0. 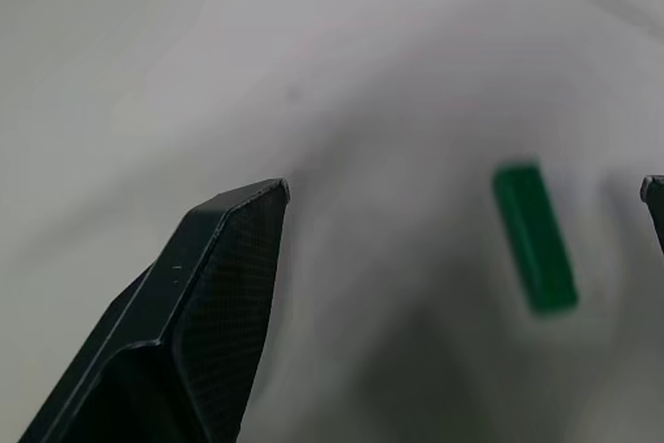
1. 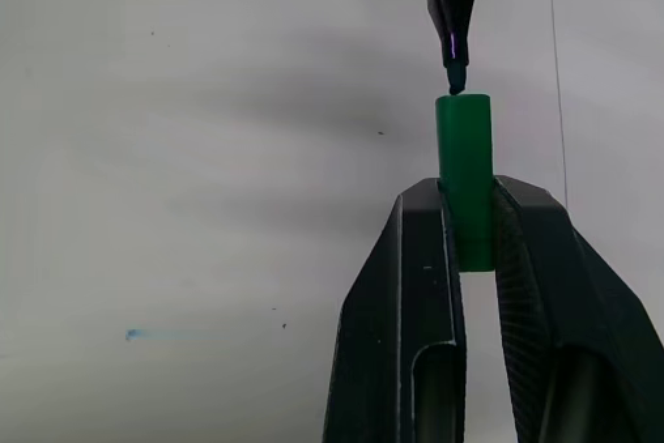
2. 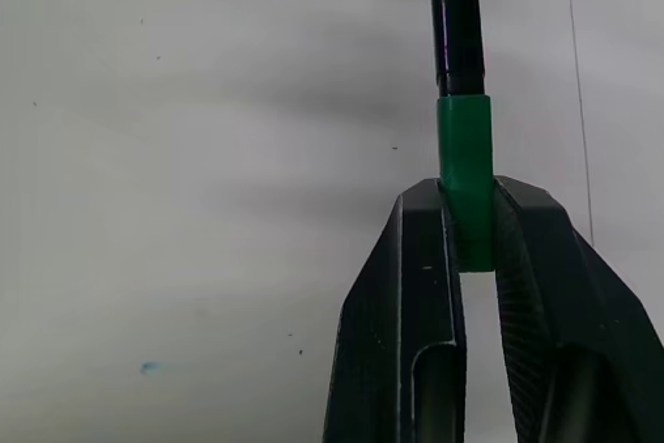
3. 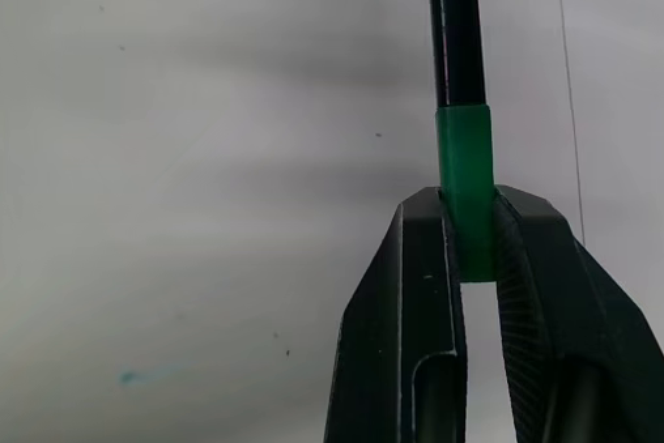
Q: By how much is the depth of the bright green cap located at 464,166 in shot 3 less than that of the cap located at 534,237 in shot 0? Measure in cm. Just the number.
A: 2.0
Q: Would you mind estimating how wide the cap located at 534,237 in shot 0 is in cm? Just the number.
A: 1.2
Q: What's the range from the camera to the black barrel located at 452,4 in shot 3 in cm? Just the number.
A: 9.9
